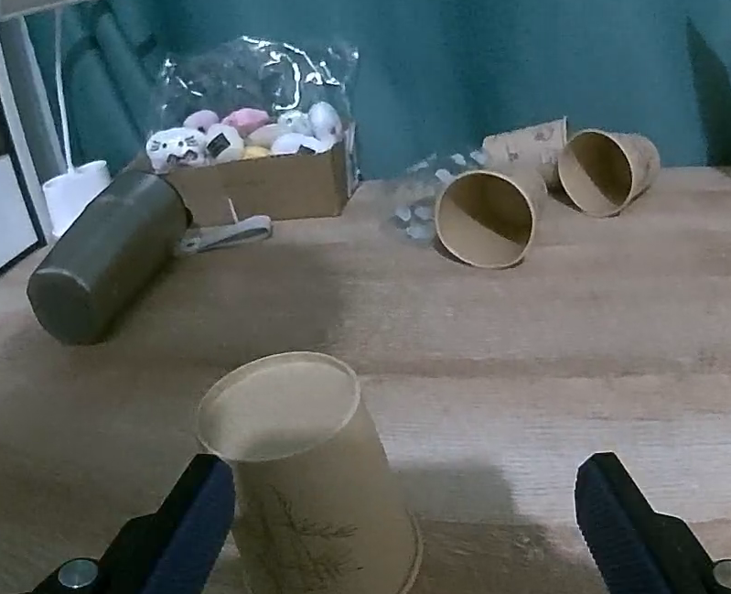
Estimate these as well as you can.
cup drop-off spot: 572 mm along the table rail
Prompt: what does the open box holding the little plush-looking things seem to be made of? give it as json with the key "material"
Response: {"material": "cardboard"}

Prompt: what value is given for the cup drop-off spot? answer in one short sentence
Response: the cup drop-off spot is at 572 mm.

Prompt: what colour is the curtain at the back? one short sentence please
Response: the curtain is teal.

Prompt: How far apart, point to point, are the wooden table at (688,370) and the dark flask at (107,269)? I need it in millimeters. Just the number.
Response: 389

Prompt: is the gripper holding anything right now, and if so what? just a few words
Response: nothing, the jaws are open

